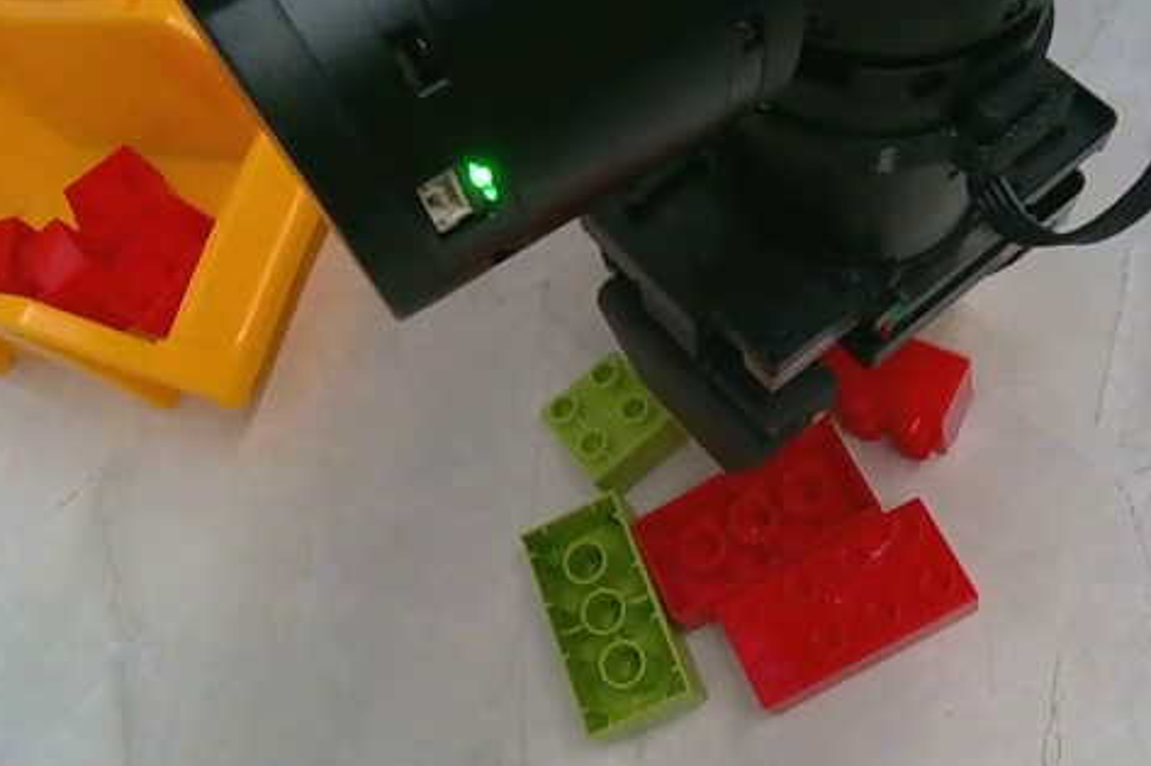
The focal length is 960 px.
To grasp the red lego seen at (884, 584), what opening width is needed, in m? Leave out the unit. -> 0.03
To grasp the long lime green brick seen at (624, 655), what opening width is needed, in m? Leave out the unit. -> 0.03
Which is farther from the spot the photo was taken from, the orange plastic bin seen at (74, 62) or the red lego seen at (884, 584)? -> orange plastic bin
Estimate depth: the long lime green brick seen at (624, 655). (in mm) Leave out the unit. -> 266
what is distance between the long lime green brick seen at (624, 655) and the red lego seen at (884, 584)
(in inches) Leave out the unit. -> 3
